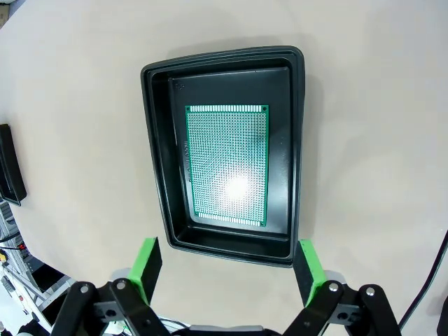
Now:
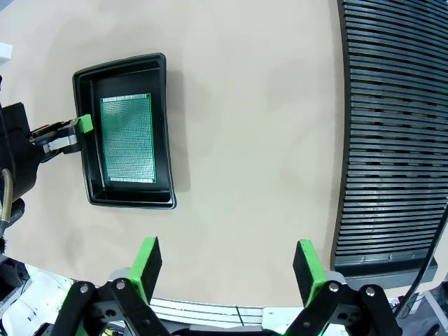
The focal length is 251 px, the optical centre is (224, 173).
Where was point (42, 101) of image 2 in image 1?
[96, 104]
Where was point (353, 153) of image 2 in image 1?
out of view
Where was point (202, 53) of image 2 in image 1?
[346, 52]
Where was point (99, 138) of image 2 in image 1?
[183, 159]
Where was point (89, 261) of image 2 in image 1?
[159, 295]
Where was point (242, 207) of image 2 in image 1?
[371, 259]
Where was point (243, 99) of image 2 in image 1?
[398, 125]
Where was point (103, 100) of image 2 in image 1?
[191, 109]
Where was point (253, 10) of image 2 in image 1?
out of view
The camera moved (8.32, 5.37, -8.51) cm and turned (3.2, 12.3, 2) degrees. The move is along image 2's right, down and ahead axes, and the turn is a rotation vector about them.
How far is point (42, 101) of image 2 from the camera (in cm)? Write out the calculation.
In image 1: (96, 104)
Lens distortion: too large to triangulate
Depth ≈ 32.6 cm
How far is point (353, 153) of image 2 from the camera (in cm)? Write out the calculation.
In image 1: out of view, so can't triangulate
Depth ≈ 26.8 cm
